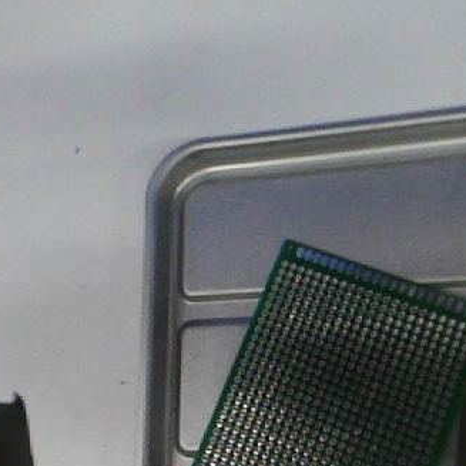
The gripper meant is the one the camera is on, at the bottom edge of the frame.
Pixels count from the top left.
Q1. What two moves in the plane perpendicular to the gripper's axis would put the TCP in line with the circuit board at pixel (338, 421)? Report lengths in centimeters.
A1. Go 2.6 centimeters to the right and 3.8 centimeters down.

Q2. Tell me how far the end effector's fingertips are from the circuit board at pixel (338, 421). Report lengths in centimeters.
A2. It measures 7.9 centimeters.

